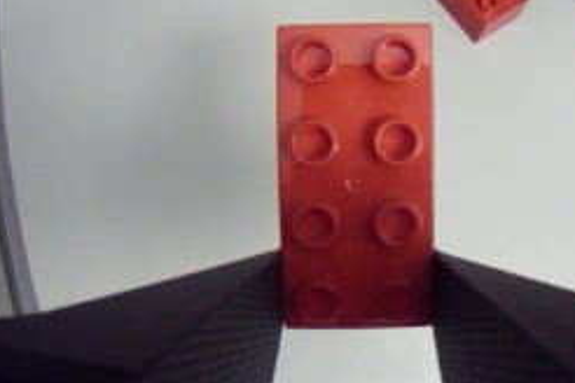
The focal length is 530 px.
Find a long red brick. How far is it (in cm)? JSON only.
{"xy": [349, 176], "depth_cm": 10.8}
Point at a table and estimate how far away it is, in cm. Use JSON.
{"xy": [176, 10], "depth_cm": 24.9}
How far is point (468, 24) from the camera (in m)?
0.255
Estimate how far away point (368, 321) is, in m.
0.108
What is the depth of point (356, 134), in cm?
10.9
